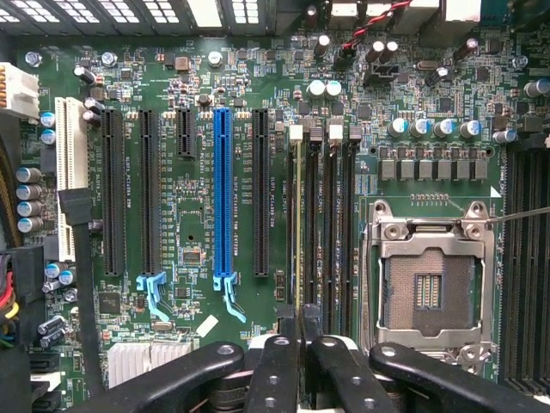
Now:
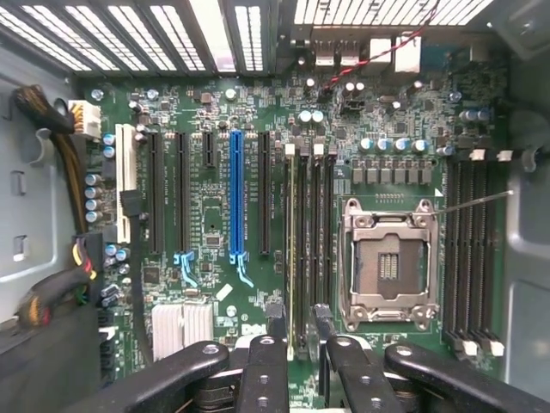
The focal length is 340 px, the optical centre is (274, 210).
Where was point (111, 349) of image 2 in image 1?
[54, 404]
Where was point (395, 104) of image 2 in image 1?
[441, 71]
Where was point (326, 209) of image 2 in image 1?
[344, 215]
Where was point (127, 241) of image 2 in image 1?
[72, 259]
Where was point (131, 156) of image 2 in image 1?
[78, 142]
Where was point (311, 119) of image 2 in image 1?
[325, 91]
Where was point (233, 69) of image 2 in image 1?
[218, 24]
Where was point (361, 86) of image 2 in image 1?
[393, 46]
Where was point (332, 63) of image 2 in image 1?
[354, 12]
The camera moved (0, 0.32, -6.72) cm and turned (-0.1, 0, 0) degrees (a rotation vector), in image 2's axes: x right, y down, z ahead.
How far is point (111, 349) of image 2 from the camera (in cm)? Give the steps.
Match in image 1: (54, 404)
Lens distortion: small
With the camera's turn undone = (54, 404) rotated by (0.1, 0, 0) degrees = (54, 403)
Parallax in x = 54 - 111 = -57 px
Pixels from centre = 54 - 274 = -220 px
Depth = (focal length * move right - pixels from centre * move ahead) / parallax = (340 * 0 - (-220) * (-6.72)) / (-57) = (0 - 1478.4) / (-57) = -1478.4 / (-57) = 25.9 cm
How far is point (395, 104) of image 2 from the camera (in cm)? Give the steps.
Match in image 1: (441, 71)
Lens distortion: small
With the camera's turn undone = (441, 71) rotated by (0.1, 0, 0) degrees = (441, 70)
Parallax in x = 441 - 395 = 46 px
Pixels from centre = 441 - 274 = 167 px
Depth = (focal length * move right - pixels from centre * move ahead) / parallax = (340 * 0 - 167 * (-6.72)) / 46 = (0 - (-1122.24)) / 46 = 1122.24 / 46 = 24.4 cm
